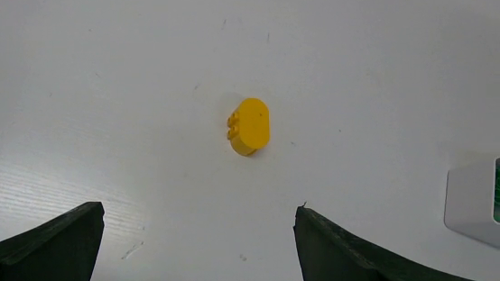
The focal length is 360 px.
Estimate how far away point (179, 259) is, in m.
0.386
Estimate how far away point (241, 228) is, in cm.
41.3
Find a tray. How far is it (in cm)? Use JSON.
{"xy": [471, 206], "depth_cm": 46.8}
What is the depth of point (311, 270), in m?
0.123
